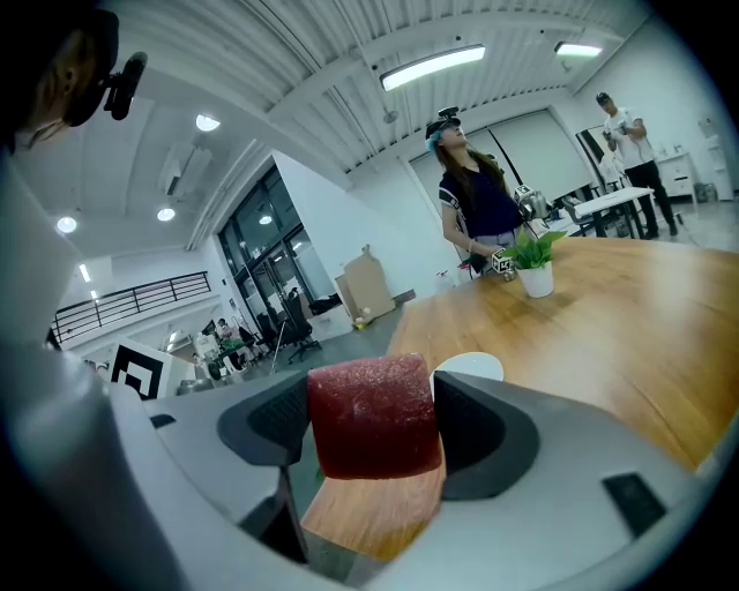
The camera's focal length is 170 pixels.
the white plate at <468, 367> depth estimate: 32.8 cm.
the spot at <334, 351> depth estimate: 260.6 cm.
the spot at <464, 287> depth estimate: 82.2 cm.
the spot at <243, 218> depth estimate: 456.3 cm.
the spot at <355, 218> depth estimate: 320.6 cm.
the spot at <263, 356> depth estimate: 463.2 cm.
